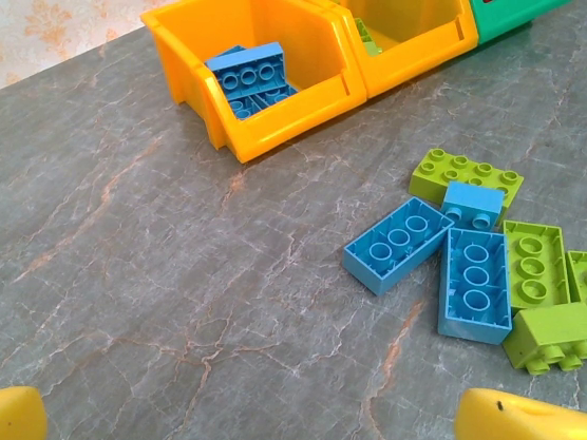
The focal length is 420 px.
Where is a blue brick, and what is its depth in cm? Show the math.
Pixel: (473, 206)
Endpoints: (468, 228), (476, 186)
Span in pixels = √((476 - 468)² + (228 - 186)²) = 43 px
Real span ≈ 2.7 cm
Distance = focal length · real span / span in pixels = 420 · 2.7 / 43 = 26.4 cm
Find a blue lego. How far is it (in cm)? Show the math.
Pixel: (408, 236)
Endpoints: (355, 276), (439, 212)
Span in pixels = √((439 - 355)² + (276 - 212)²) = 106 px
Real span ≈ 6.7 cm
Distance = focal length · real span / span in pixels = 420 · 6.7 / 106 = 26.5 cm
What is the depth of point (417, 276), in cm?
26.1
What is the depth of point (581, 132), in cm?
31.5
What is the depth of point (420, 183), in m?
0.291
